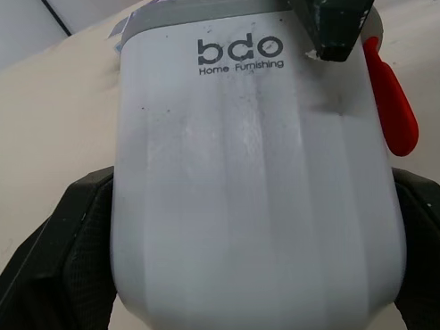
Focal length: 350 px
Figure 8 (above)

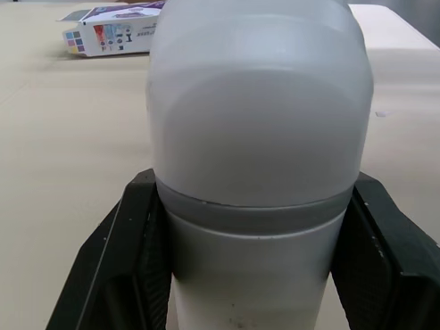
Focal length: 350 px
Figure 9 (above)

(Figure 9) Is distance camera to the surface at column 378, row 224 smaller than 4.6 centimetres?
No.
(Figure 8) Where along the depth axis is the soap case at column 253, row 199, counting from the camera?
6.6 centimetres.
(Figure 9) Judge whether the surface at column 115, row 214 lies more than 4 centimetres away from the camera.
Yes.
